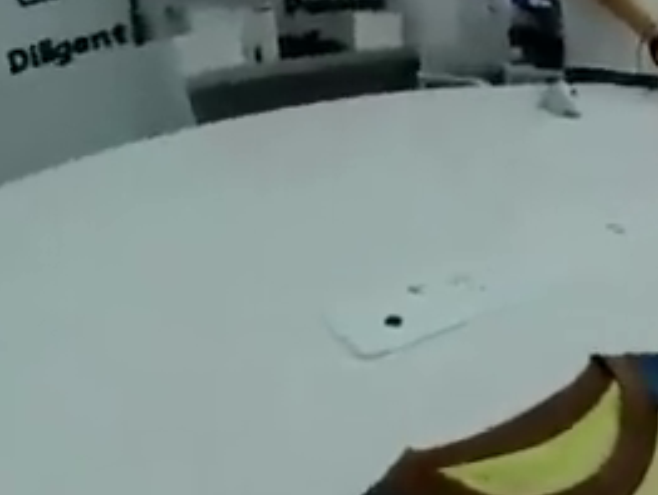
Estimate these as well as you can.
viewer distance to the brown collar @ (533, 488):
7.0 inches.
viewer distance to the socket strip @ (405, 315):
11.9 inches.
viewer distance to the white table @ (134, 375):
10.6 inches.
viewer distance to the spot at (192, 302):
13.0 inches.
viewer distance to the spot at (104, 51):
82.4 inches.
viewer distance to the spot at (350, 491):
7.6 inches.
farther one between the spot at (204, 209) and the spot at (636, 425):
The spot at (204, 209).
